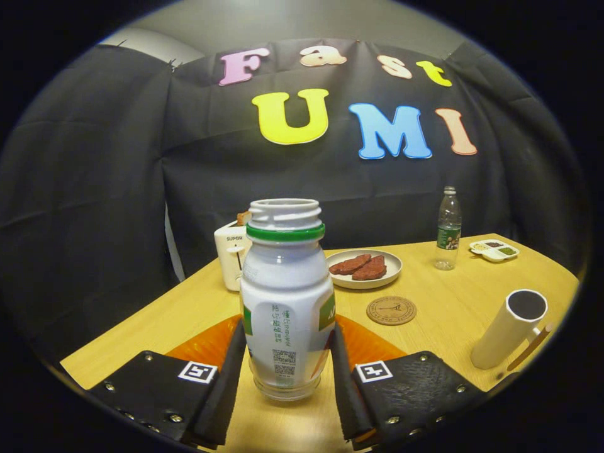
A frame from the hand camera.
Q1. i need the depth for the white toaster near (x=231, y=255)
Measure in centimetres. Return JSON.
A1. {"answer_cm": 39.4}

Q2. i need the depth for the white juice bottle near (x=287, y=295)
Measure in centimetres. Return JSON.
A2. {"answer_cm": 8.8}

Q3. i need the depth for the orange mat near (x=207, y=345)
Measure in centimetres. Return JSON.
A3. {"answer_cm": 8.5}

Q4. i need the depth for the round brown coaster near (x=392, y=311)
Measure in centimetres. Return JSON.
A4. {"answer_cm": 30.5}

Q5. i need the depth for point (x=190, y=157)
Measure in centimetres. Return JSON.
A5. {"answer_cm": 73.7}

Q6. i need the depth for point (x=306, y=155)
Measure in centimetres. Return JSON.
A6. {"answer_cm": 73.8}

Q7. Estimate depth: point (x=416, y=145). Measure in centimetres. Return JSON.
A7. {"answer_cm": 71.5}

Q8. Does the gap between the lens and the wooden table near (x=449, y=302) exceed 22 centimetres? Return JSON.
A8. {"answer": true}

